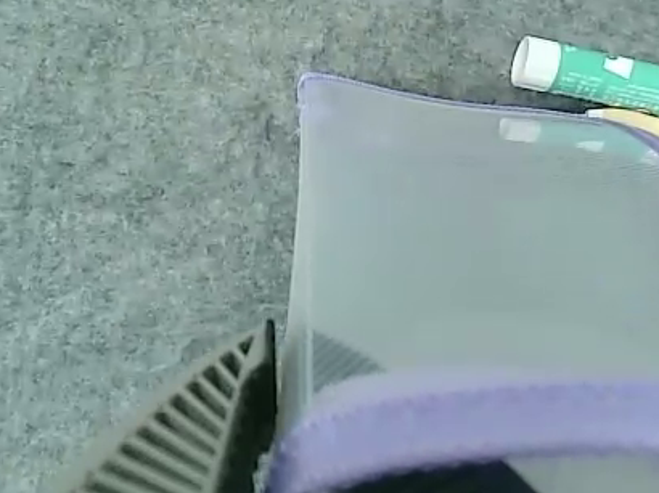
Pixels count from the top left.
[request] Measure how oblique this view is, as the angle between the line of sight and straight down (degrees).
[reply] 12°
